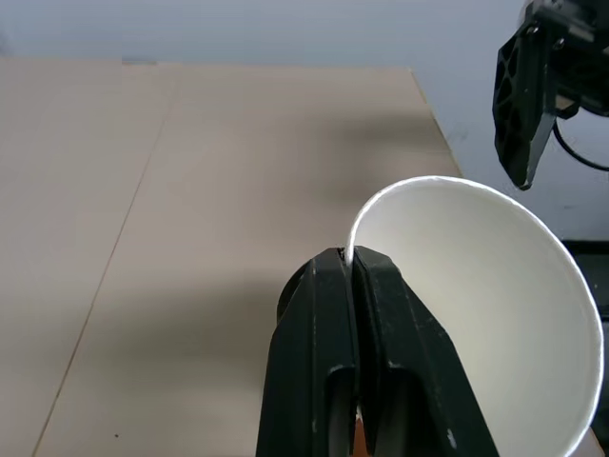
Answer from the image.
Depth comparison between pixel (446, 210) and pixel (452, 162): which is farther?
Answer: pixel (452, 162)
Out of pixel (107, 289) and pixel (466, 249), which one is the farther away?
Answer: pixel (107, 289)
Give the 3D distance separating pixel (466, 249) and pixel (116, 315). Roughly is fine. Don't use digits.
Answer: thirty centimetres
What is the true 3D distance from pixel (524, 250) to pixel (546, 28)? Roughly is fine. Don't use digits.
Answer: twelve centimetres
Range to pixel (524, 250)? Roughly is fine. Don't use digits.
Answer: twelve centimetres
